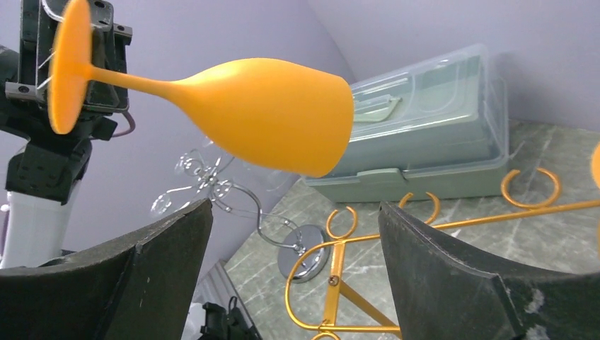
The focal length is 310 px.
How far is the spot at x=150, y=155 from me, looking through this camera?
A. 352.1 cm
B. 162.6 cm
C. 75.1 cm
C
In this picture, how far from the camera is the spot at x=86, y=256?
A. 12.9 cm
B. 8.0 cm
B
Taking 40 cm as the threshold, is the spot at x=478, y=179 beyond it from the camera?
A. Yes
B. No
A
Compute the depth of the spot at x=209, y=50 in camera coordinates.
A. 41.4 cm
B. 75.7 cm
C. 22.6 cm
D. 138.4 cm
B
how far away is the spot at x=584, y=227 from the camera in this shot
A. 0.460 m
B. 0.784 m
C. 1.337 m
A
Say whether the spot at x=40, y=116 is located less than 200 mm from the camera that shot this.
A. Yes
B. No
B
